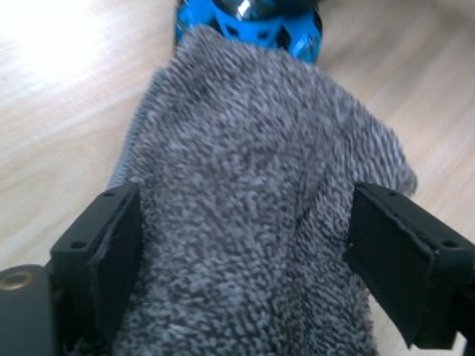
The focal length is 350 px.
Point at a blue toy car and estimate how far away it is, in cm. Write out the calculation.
Position in the image: (243, 15)
Edges: (177, 11), (320, 32)
Span in the image = √((320 − 177)² + (32 − 11)²) = 145 px
Actual span ≈ 6.2 cm
Depth = focal length × actual span ÷ span in the image = 350 × 6.2 ÷ 145 = 15.0 cm
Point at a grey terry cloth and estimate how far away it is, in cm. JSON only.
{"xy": [256, 140], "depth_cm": 9.7}
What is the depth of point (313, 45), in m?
0.149
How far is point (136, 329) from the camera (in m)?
0.075
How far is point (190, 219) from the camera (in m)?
0.089
